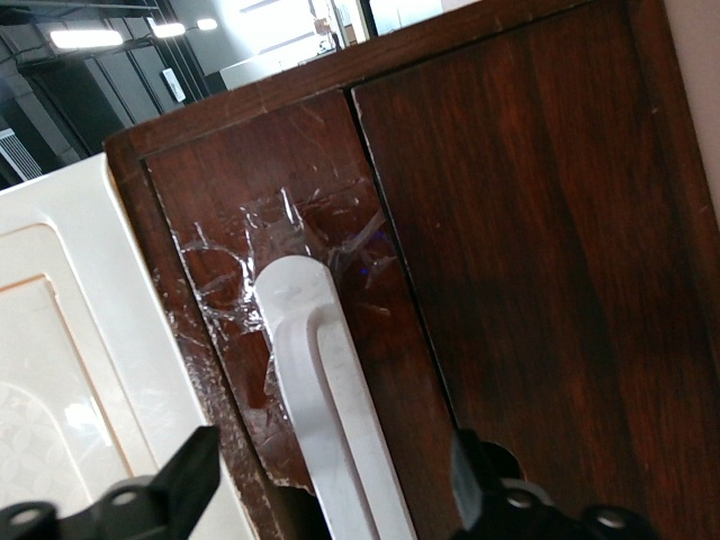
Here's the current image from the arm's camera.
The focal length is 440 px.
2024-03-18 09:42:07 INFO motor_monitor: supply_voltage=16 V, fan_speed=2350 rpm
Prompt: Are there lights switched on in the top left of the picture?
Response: Yes, there are bright lights on up there.

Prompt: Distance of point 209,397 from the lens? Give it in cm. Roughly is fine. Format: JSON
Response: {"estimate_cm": 18}

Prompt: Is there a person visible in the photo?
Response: No, there is no person visible in the photo.

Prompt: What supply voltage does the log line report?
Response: The log line reports a supply voltage of 16 V.

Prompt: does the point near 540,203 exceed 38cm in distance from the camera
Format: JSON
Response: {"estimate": false}

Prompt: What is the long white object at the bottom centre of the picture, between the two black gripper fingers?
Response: It is a white handle.

